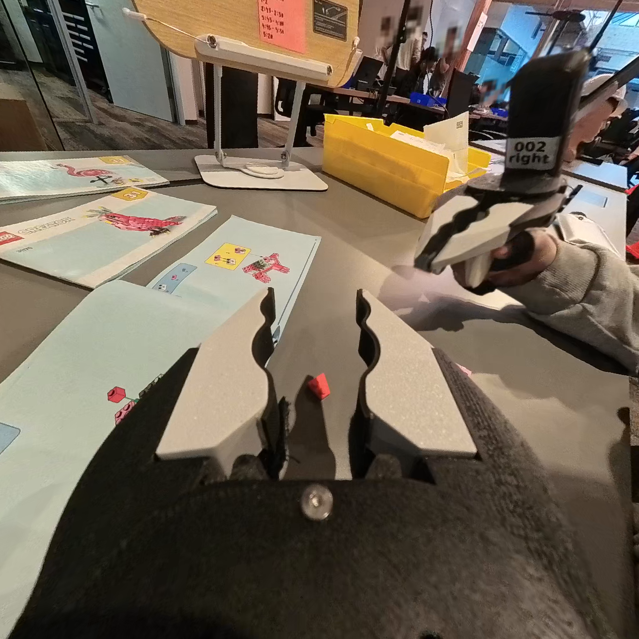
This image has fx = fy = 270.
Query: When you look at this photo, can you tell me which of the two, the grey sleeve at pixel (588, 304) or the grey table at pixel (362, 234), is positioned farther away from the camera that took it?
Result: the grey table
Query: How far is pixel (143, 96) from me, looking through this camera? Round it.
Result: 337 cm
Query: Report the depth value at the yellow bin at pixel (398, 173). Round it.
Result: 49 cm
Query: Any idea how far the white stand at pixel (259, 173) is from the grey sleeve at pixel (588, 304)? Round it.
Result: 51 cm
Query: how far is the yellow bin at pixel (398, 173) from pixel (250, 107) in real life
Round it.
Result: 273 cm
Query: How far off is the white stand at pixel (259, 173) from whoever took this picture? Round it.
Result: 49 cm
